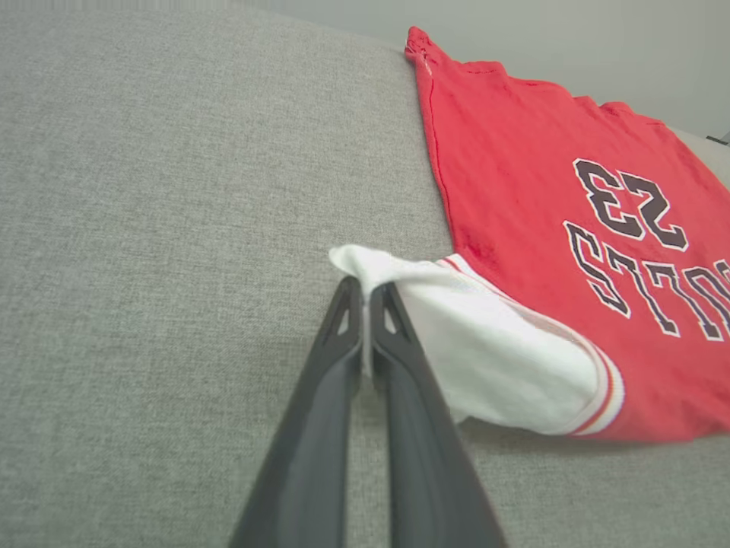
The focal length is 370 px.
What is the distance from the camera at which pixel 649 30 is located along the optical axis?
0.59 meters

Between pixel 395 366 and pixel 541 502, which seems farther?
pixel 541 502

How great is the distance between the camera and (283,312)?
0.549ft

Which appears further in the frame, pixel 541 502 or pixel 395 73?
pixel 395 73

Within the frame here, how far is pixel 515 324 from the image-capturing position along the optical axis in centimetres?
11.4

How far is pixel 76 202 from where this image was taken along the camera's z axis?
0.545ft

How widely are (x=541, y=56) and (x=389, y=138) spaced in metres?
0.54

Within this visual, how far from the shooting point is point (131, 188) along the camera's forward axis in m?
0.18

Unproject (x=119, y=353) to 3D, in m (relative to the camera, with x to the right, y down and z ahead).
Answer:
(-0.096, 0.031, 0.141)

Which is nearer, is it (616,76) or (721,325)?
(721,325)

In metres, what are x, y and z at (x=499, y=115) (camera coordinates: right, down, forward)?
(0.116, -0.137, 0.315)

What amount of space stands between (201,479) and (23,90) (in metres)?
0.23

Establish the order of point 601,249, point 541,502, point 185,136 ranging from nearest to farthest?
point 541,502, point 185,136, point 601,249

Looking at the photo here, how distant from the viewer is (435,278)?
0.339ft

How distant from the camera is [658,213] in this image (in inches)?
11.68

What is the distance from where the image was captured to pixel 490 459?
0.16m

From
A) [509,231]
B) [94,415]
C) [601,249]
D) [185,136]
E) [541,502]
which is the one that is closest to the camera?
[94,415]

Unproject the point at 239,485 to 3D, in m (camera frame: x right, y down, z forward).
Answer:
(-0.045, 0.076, 0.134)

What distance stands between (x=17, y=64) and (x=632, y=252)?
41.6 cm

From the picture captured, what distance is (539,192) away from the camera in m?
0.26

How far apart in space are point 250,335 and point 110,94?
17.5 centimetres

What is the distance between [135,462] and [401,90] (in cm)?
29.8

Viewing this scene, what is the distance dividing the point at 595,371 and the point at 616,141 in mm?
321
